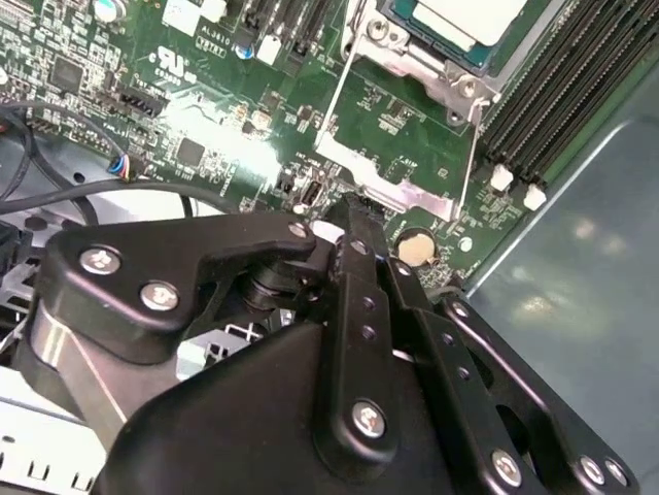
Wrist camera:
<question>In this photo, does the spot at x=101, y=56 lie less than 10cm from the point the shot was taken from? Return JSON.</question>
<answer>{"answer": false}</answer>
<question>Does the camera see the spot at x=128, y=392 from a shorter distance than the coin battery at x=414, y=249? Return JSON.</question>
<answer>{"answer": true}</answer>
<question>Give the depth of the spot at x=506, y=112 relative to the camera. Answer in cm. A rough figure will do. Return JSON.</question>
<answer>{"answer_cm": 18}</answer>
